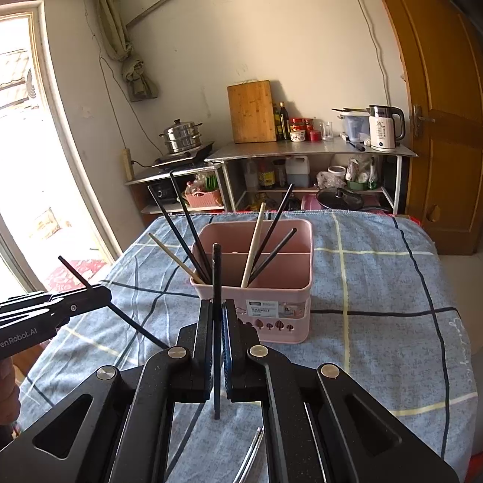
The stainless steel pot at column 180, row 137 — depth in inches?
53.4 in
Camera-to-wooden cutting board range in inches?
52.2 in
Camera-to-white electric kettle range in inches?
31.4 in
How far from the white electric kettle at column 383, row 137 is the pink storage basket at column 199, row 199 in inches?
45.2 in
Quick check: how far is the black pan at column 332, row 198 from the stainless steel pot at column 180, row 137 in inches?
40.4 in
